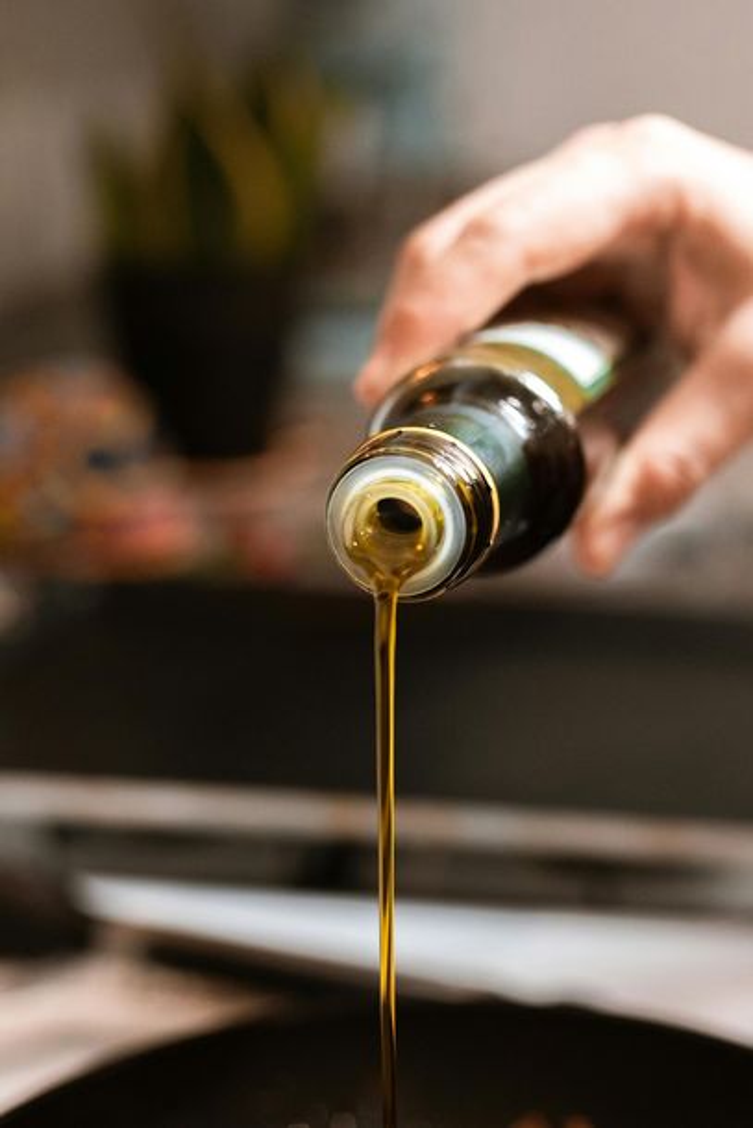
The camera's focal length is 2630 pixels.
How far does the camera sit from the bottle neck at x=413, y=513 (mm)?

617 millimeters

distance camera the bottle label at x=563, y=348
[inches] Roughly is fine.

28 inches

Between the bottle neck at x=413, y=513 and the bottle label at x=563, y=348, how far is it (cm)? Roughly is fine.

11 centimeters

